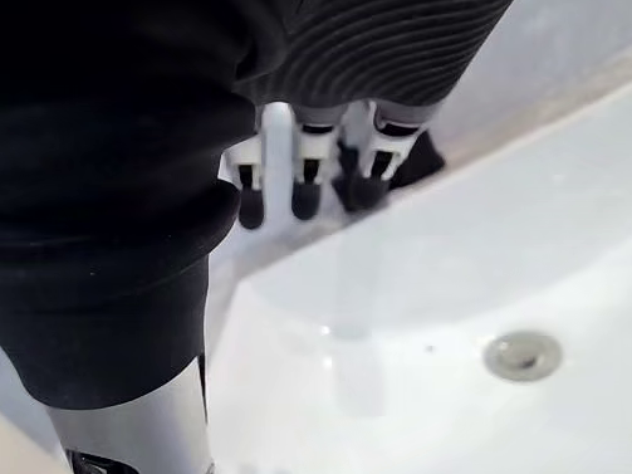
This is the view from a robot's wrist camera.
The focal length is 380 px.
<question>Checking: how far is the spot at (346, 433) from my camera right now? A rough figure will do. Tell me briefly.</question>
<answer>Seen from the camera, the spot at (346, 433) lies at a depth of 315 millimetres.</answer>
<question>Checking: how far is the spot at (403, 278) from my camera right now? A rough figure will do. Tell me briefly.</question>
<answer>Seen from the camera, the spot at (403, 278) lies at a depth of 392 millimetres.</answer>
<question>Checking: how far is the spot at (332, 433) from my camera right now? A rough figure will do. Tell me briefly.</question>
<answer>Seen from the camera, the spot at (332, 433) lies at a depth of 312 millimetres.</answer>
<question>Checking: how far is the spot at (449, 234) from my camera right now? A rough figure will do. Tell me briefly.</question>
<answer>Seen from the camera, the spot at (449, 234) lies at a depth of 378 millimetres.</answer>
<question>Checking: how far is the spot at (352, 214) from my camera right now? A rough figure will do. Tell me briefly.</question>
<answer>Seen from the camera, the spot at (352, 214) lies at a depth of 420 millimetres.</answer>
